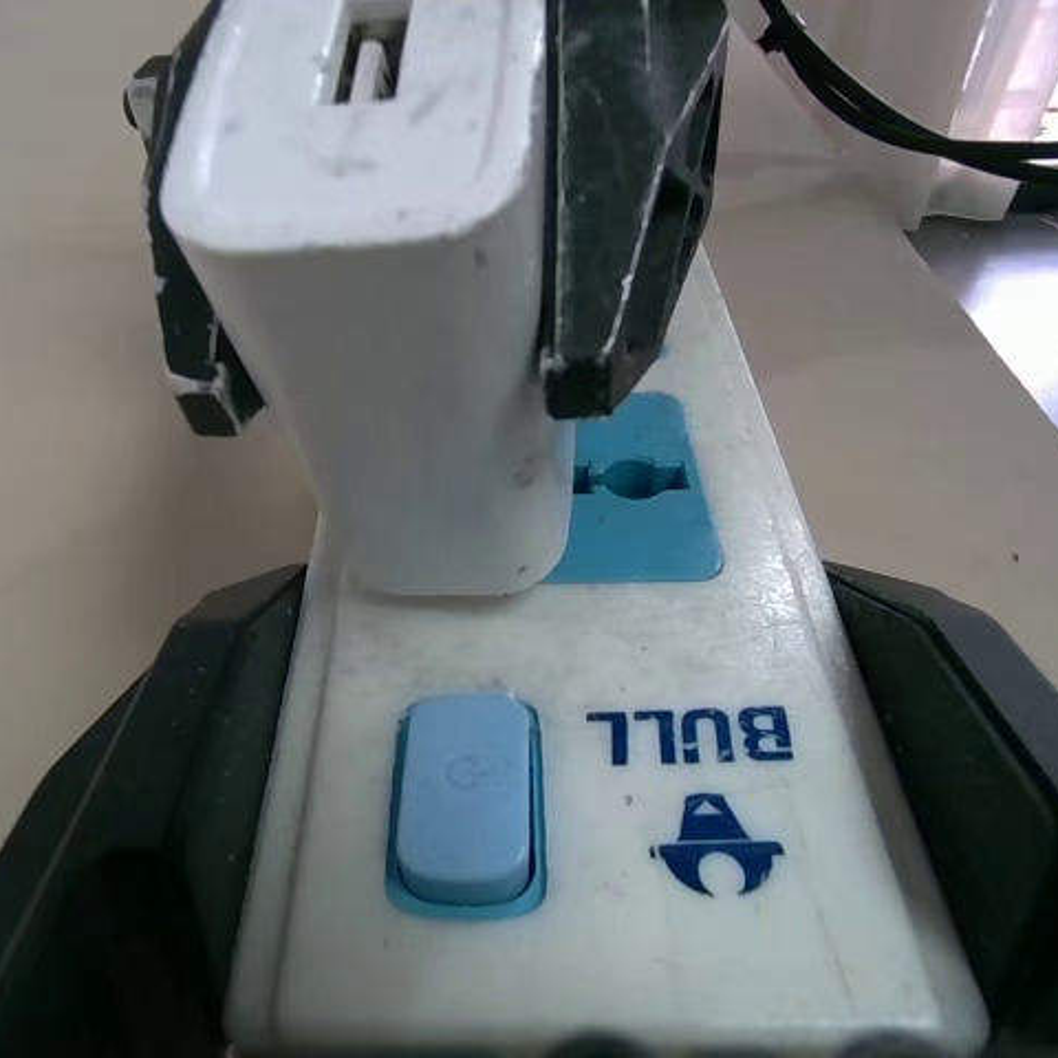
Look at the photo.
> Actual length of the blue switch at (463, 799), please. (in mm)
18mm.
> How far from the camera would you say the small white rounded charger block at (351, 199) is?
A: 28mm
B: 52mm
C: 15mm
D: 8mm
B
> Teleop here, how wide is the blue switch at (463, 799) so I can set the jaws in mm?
12mm.
